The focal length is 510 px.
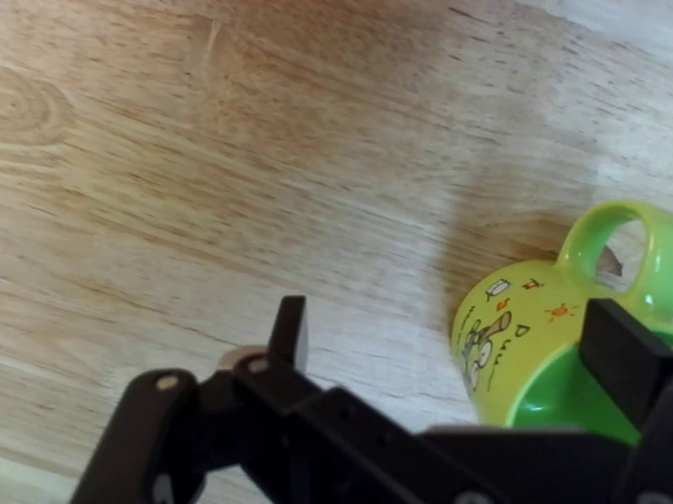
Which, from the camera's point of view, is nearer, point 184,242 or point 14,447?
point 184,242

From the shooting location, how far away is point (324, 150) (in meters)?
0.244

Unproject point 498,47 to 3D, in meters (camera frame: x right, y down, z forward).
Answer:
(0.073, -0.093, 0.232)

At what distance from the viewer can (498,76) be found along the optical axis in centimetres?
23.5

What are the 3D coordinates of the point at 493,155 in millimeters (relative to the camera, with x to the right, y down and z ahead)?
(75, -46, 242)

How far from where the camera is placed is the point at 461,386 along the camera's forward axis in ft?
0.879

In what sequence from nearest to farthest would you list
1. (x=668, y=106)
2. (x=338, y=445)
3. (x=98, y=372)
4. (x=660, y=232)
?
1. (x=338, y=445)
2. (x=660, y=232)
3. (x=668, y=106)
4. (x=98, y=372)

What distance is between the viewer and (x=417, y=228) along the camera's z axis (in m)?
0.251

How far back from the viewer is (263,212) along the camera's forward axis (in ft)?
0.826

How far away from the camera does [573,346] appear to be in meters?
0.162

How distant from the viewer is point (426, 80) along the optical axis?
0.236 meters

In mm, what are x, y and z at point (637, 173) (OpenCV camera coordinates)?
(144, -38, 242)

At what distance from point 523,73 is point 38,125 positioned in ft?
0.745

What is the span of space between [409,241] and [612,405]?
0.397 feet

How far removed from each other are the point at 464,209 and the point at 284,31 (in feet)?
0.385

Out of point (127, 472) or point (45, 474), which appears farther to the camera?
point (45, 474)

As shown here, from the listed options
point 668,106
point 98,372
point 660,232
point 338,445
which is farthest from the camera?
point 98,372

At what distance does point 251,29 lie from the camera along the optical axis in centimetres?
23.4

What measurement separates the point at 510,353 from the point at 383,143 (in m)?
0.113

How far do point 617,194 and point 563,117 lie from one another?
4.6 centimetres

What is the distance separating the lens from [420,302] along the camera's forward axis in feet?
0.849

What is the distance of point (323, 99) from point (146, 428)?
181 mm
